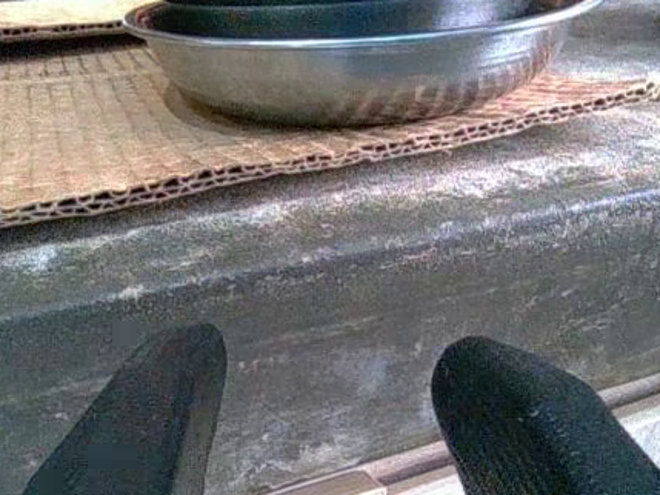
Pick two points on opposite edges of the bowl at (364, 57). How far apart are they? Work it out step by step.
Real span ~ 11.9 cm
Edge pixels: (165, 70), (561, 45)
Apparent span = sqrt((561 - 165)**2 + (70 - 45)**2) = 397 px
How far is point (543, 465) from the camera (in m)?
0.066
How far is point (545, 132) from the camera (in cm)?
20.1
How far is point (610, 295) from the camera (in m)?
0.180
